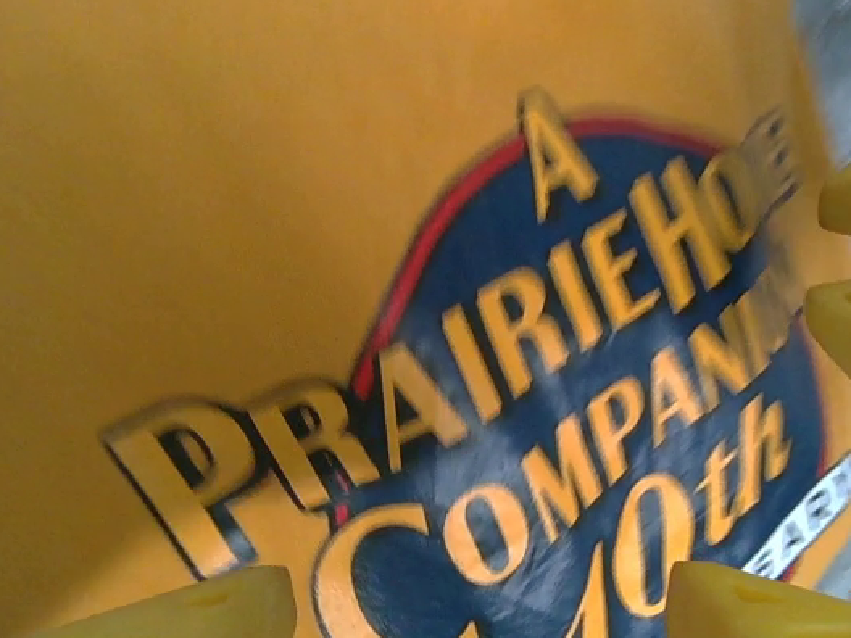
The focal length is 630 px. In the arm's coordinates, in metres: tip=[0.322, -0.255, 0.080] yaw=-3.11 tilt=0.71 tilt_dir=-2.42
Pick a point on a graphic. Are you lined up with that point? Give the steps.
Graphic: pixel (577, 410)
Spot straight below the gripper: (380, 540)
Offset right in the picture ≈ 0.045 m
Offset up in the picture ≈ 0.023 m
Picture right, in the arm's axes = (cos(yaw), sin(yaw)) = (cos(-3.11), sin(-3.11)) = (-1.000, -0.032)
Picture up, in the arm's axes = (-sin(yaw), cos(yaw)) = (0.032, -1.000)
Move = offset right · picture right + offset up · picture up = 0.045 · (-1.000, -0.032) + 0.023 · (0.032, -1.000) = (-0.044, -0.024) m
Target = tip + move = (0.322, -0.255) + (-0.044, -0.024) = (0.278, -0.279) m
Length of the move = √((-0.044)² + (-0.024)²) = 0.050 m
Lined up (within 0.02 m)? 0.050 ≥ 0.02, so no
